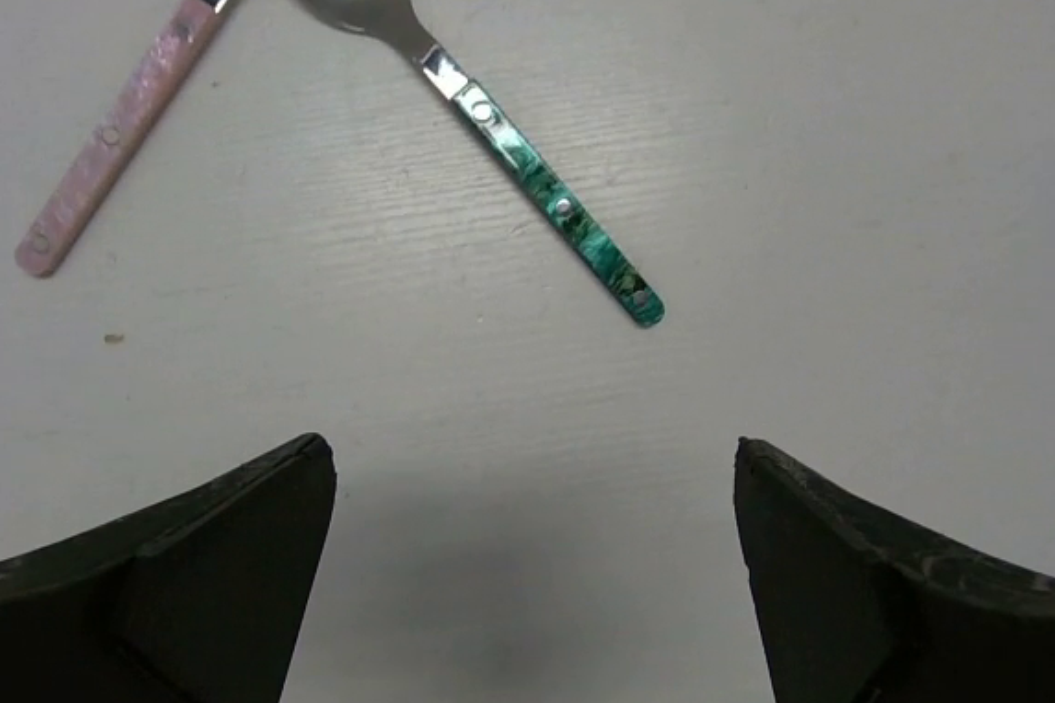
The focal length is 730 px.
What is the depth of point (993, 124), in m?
0.302
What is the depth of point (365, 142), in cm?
27.2
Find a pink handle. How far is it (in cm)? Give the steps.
Location: (185, 39)
Opposite edges: (27, 271), (207, 4)
Size in pixels = sqrt((207 - 27)^2 + (271 - 4)^2) = 322 px
Physical size ≈ 11.5 cm
Depth = focal length * physical size / size in pixels = 730 * 11.5 / 322 = 26.1 cm
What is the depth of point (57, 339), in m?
0.264
